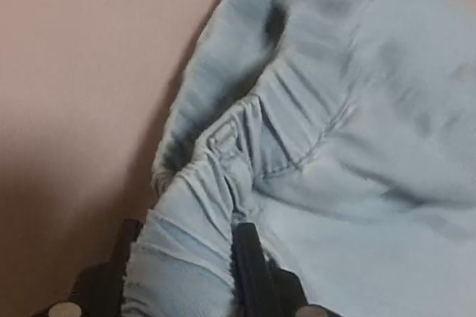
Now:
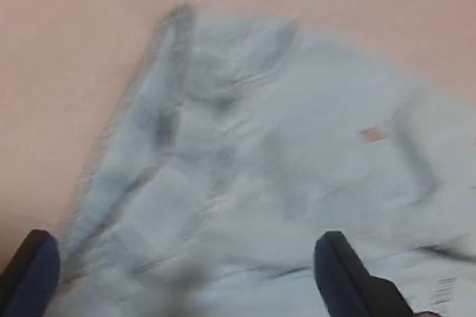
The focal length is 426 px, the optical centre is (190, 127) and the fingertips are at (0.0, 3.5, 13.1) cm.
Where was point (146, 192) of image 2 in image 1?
[268, 82]
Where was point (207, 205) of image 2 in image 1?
[340, 106]
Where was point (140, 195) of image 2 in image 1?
[261, 85]
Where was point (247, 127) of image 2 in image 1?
[359, 36]
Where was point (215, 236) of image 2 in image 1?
[350, 144]
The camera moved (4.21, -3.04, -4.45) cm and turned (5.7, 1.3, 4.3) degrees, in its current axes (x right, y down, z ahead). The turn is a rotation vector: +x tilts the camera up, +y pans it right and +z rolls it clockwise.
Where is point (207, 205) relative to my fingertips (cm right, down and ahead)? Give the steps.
Match in image 1: (340, 106)
Lens distortion: small
Corrected for the turn = (340, 106) rotated by (-5.7, -1.3, -4.3) degrees = (329, 138)
Disparity in x = 329 - 207 = 122 px
Pixels from centre = 329 - 190 = 139 px
Depth = (focal length · move right - pixels from centre · move ahead) / disparity = (426 · 4.21 - 139 · (-4.45)) / 122 = (1793.46 - (-618.55)) / 122 = 2412.01 / 122 = 19.8 cm
Right of the camera = (x - centre x) · depth / focal length = (207 - 190) · 19.8 / 426 = 0.8 cm
Down from the camera = (y - centre y) · depth / focal length = (205 - 127) · 19.8 / 426 = 3.6 cm
Offset = (right, down, depth) - fingertips = (0.8, 3.6, 19.8) - (0.0, 3.5, 13.1) = (0.8, 0.1, 6.7) cm
Is that point where the fingertips would close? no
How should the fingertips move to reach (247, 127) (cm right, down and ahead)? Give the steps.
Match in image 1: (359, 36)
Lens distortion: too large to triangulate
Estimated depth ≈ 24.5 cm
Right of the camera = (x - centre x) · depth / focal length = (247 - 190) · 24.5 / 426 = 3.3 cm
Down from the camera = (y - centre y) · depth / focal length = (127 - 127) · 24.5 / 426 = 0.0 cm
Offset = (right, down, depth) - fingertips = (3.3, 0.0, 24.5) - (0.0, 3.5, 13.1) = (3.3, -3.5, 11.4) cm
Is that point where the fingertips would close? no
